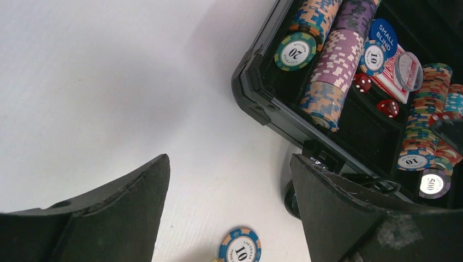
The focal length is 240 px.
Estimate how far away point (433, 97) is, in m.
0.283
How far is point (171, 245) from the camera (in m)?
0.181
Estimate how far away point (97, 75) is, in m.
0.173
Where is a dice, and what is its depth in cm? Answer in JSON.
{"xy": [388, 106], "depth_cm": 27.7}
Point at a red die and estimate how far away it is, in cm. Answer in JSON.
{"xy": [446, 115], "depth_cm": 21.4}
